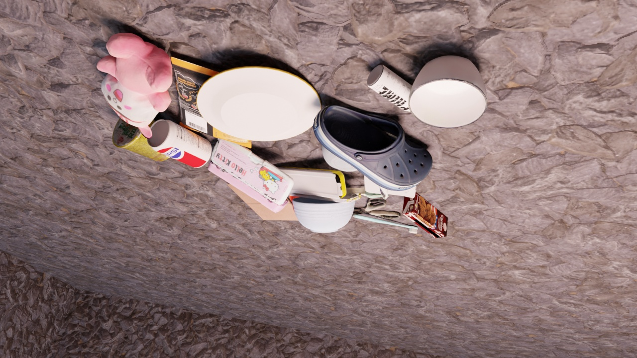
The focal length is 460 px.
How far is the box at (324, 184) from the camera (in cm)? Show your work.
Endpoints: (279, 167), (359, 197)
Physical size ~ 19.8 cm
Apparent size = sqrt((359 - 279)**2 + (197 - 167)**2) = 85 px
Distance = focal length * physical size / apparent size = 460 * 19.8 / 85 = 107.2 cm
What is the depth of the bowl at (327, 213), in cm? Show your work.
Endpoints: (292, 206), (354, 210)
Physical size ~ 14.4 cm
Apparent size = sqrt((354 - 292)**2 + (210 - 206)**2) = 62 px
Distance = focal length * physical size / apparent size = 460 * 14.4 / 62 = 106.8 cm
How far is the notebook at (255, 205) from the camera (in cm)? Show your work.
Endpoints: (228, 186), (292, 205)
Physical size ~ 18.6 cm
Apparent size = sqrt((292 - 228)**2 + (205 - 186)**2) = 67 px
Distance = focal length * physical size / apparent size = 460 * 18.6 / 67 = 127.7 cm
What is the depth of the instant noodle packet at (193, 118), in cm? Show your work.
Endpoints: (171, 56), (250, 147)
Physical size ~ 23.7 cm
Apparent size = sqrt((250 - 171)**2 + (147 - 56)**2) = 121 px
Distance = focal length * physical size / apparent size = 460 * 23.7 / 121 = 90.1 cm
